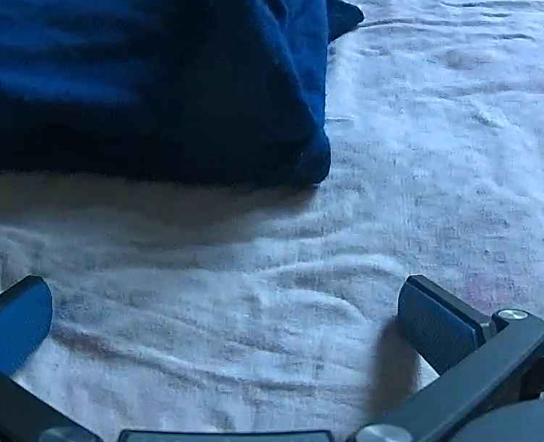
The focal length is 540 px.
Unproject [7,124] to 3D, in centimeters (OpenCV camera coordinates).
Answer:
(-9.9, -3.4, 18.2)

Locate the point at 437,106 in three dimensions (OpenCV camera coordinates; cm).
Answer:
(7.7, -5.1, 23.7)

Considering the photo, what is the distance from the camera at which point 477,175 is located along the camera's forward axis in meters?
0.198

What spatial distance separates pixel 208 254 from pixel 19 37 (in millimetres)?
132

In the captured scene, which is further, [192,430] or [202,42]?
[202,42]

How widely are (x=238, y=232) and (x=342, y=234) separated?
34mm

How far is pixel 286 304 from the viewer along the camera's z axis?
0.513 feet

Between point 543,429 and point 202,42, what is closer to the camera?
point 543,429

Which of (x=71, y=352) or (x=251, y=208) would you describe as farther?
(x=251, y=208)

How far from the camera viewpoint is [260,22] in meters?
0.174

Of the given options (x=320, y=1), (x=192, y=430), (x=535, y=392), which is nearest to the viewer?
(x=535, y=392)

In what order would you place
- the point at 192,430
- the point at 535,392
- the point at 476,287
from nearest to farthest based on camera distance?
the point at 535,392 < the point at 192,430 < the point at 476,287

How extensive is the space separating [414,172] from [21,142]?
15.0 cm

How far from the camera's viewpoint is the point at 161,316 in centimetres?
15.2

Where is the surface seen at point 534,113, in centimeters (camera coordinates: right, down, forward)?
(12.6, -4.7, 23.1)

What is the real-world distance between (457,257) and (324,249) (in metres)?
0.044

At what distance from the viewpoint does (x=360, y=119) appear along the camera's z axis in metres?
0.223

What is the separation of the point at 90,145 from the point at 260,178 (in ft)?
0.208

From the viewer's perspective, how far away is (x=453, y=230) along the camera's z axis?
17.8 cm

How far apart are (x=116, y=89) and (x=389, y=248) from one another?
0.365 ft

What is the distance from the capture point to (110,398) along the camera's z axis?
0.132 metres

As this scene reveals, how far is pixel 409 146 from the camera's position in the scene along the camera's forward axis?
210mm

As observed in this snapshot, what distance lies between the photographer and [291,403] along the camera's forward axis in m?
0.134
